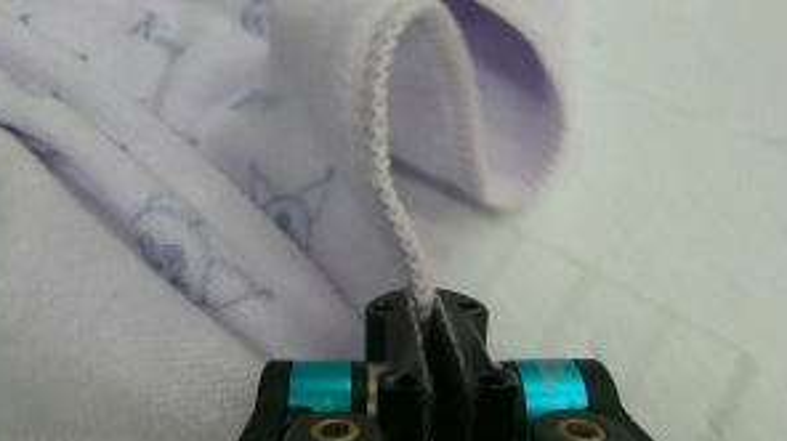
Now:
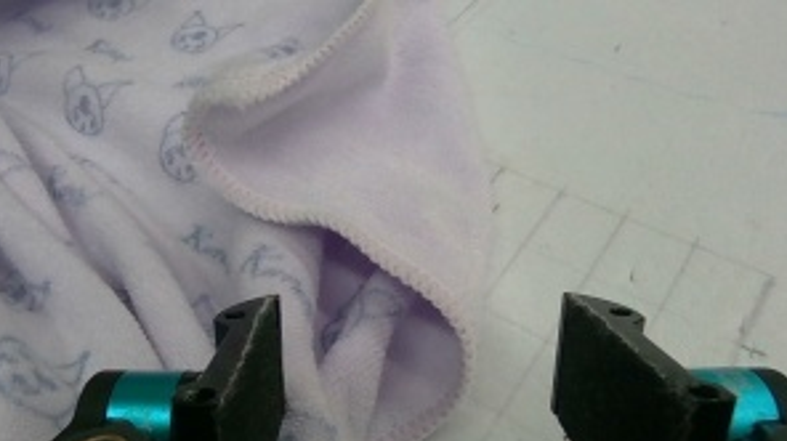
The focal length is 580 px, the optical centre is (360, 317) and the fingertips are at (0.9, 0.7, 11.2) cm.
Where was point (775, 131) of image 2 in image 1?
[766, 162]
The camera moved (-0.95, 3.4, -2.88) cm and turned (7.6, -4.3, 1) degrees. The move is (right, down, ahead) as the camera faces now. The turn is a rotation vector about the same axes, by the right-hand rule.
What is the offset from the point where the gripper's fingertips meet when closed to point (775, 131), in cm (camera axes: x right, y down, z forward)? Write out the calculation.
Same point in image 1: (766, 162)
Lens distortion: small
Without the rotation = (766, 162) rotated by (-7.6, 4.3, -1) degrees = (820, 228)
Parallax in y = 228 - 131 = 97 px
Pixels from centre = 228 - 317 = -89 px
Depth = (focal length * move down - pixels from centre * move ahead) / parallax = (580 * 3.4 - (-89) * (-2.88)) / 97 = (1972 - 256.32) / 97 = 1715.68 / 97 = 17.7 cm
Right of the camera = (x - centre x) * depth / focal length = (775 - 360) * 17.7 / 580 = 12.7 cm
Down from the camera = (y - centre y) * depth / focal length = (131 - 317) * 17.7 / 580 = -5.7 cm
From the fingertips = (right, down, depth) - fingertips = (12.7, -5.7, 17.7) - (0.9, 0.7, 11.2) = (11.8, -6.4, 6.5) cm
Between the fingers? no
